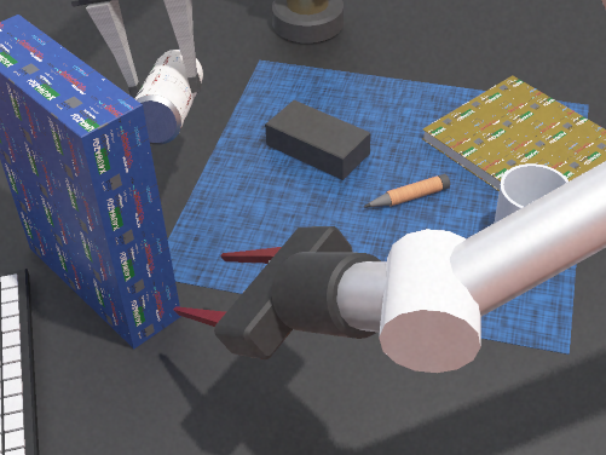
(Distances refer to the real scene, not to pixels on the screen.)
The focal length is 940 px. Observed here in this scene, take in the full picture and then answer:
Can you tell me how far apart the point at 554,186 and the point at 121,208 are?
0.446 m

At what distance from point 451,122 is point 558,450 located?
1.436 ft

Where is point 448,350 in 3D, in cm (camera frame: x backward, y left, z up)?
(-58.2, -9.0, -7.6)

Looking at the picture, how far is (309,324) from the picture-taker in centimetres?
67.8

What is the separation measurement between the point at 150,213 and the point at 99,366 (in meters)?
0.172

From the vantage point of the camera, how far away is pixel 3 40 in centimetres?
81.8

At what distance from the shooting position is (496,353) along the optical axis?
0.894 metres

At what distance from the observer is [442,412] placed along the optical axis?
85.0 centimetres

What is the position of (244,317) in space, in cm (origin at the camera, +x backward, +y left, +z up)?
(-71.0, 4.4, -6.8)

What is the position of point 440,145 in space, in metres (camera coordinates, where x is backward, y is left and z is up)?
(-1.097, -0.162, 0.096)

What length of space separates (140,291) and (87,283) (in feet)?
0.238

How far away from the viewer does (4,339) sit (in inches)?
35.53

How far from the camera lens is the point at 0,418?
0.840 metres

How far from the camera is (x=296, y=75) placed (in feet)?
3.988

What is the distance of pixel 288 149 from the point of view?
1.096 metres

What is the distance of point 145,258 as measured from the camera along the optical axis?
851mm
